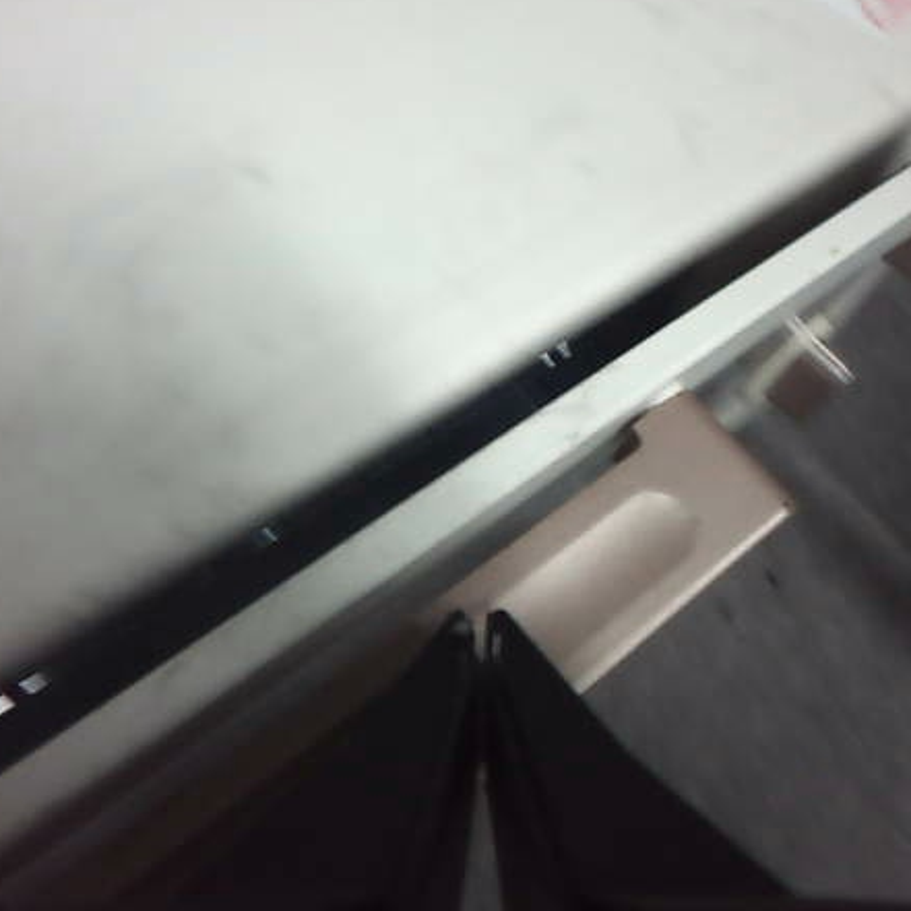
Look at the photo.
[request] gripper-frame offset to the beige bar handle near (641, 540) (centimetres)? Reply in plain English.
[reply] 2.3 centimeters right, 0.8 centimeters up and 0.6 centimeters forward from the fingertips.
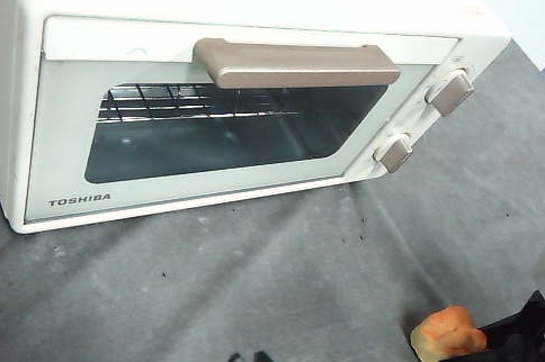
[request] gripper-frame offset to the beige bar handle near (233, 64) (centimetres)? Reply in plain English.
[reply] 0.8 centimeters left, 6.7 centimeters up and 15.5 centimeters forward from the fingertips.
